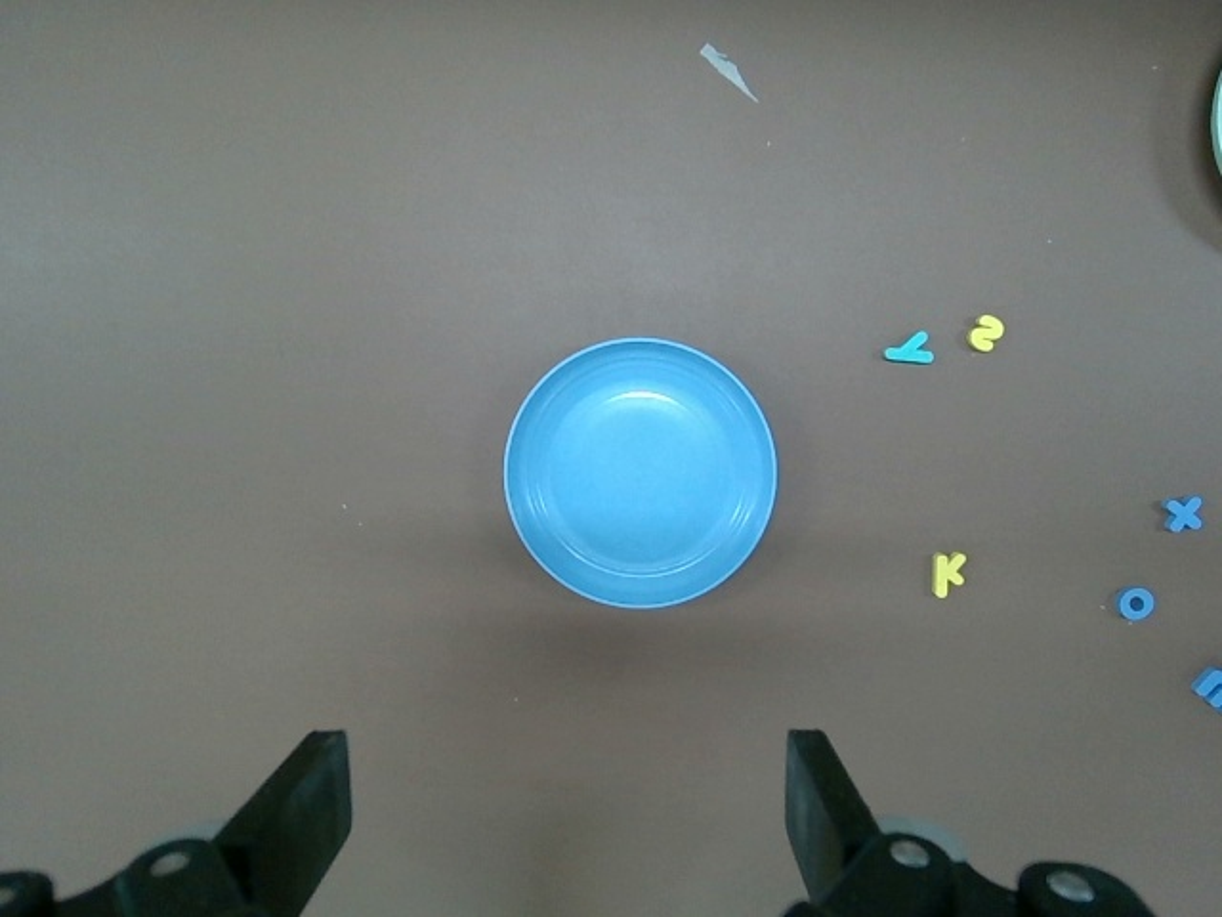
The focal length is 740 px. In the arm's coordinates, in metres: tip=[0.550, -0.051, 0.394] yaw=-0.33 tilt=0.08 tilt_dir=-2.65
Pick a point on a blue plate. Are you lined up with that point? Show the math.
Blue plate: pixel (638, 449)
Where the gripper would land: (633, 471)
Error right in the picture ≈ 0.004 m
Error up in the picture ≈ 0.016 m
Picture right, in the arm's axes = (cos(yaw), sin(yaw)) = (cos(-0.33), sin(-0.33)) = (0.946, -0.324)
Picture up, in the arm's axes = (-sin(yaw), cos(yaw)) = (0.324, 0.946)
Move = error right × picture right + error up × picture up = 0.004 × (0.946, -0.324) + 0.016 × (0.324, 0.946) = (0.009, 0.014) m
Goal = tip + move = (0.550, -0.051) + (0.009, 0.014) = (0.559, -0.037) m
Length of the move = √(0.009² + 0.014²) = 0.017 m
Lined up (within 0.02 m)? 0.017 < 0.02, so yes
